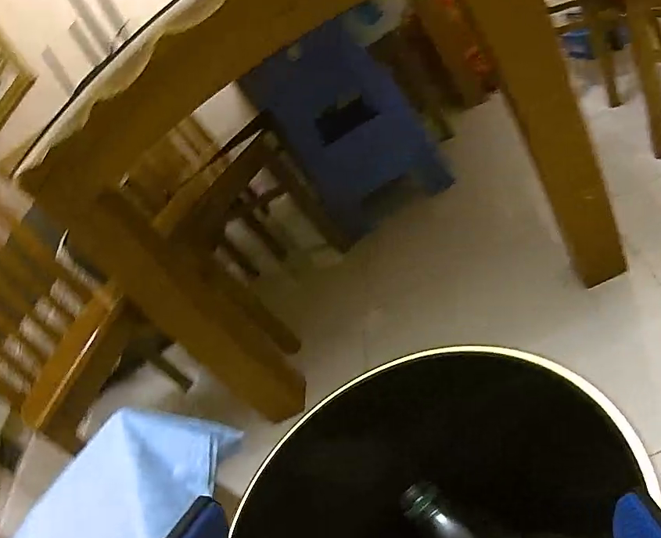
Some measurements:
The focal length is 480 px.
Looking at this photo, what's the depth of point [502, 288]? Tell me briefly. About 37.9 inches from the camera.
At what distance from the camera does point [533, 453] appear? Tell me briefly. Approximately 11.0 inches.
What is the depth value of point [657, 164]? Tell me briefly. The depth is 37.4 inches.
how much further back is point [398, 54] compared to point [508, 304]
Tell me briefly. Around 27.3 inches, I think.
